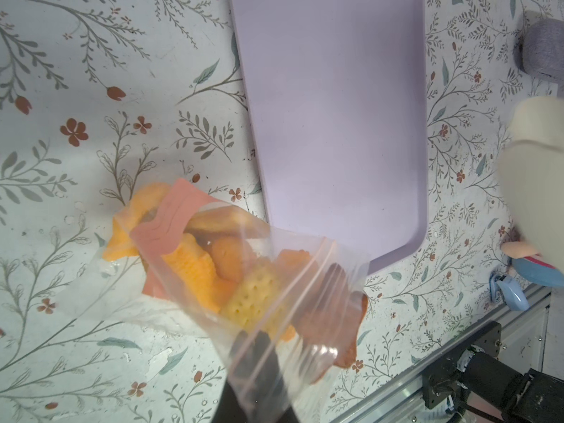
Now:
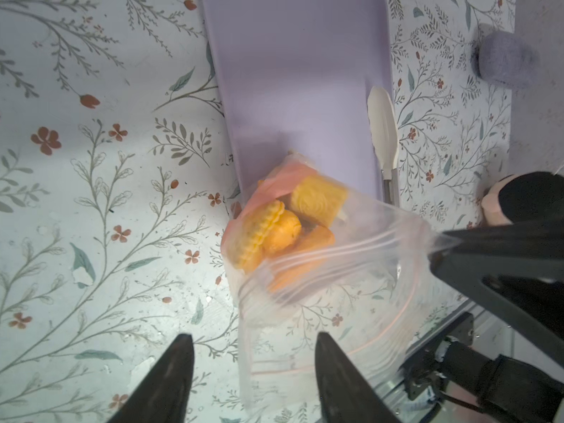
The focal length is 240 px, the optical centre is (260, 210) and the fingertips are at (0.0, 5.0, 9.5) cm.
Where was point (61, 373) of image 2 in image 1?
[84, 358]
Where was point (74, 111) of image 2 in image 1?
[101, 103]
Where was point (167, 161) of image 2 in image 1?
[190, 155]
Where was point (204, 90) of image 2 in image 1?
[228, 82]
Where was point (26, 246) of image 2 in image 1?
[54, 235]
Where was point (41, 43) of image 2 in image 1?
[70, 35]
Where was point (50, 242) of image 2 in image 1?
[76, 231]
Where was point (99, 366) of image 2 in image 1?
[120, 354]
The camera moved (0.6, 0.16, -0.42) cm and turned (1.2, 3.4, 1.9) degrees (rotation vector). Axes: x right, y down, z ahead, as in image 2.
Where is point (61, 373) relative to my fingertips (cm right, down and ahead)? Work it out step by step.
Match in image 1: (84, 358)
Lens distortion: small
Without the rotation = (84, 358) rotated by (-1.2, -3.4, -1.9) degrees = (64, 379)
Shift in y = 379 - 373 = 6 px, too small to triangulate
Estimated depth ≈ 18.8 cm
Right of the camera ≈ -15.6 cm
Down from the camera ≈ 12.0 cm
Offset = (right, down, depth) - fingertips = (-15.6, 12.0, 18.8) - (0.0, 5.0, 9.5) = (-15.6, 7.0, 9.3) cm
Between the fingers? no
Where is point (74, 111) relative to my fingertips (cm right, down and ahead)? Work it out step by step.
Match in image 1: (101, 103)
Lens distortion: small
Without the rotation = (101, 103) rotated by (-1.2, -3.4, -1.9) degrees = (78, 110)
Shift in x = 78 - 74 = 4 px, too small to triangulate
Estimated depth ≈ 17.2 cm
Right of the camera ≈ -13.3 cm
Down from the camera ≈ -6.7 cm
Offset = (right, down, depth) - fingertips = (-13.3, -6.7, 17.2) - (0.0, 5.0, 9.5) = (-13.3, -11.7, 7.7) cm
Between the fingers? no
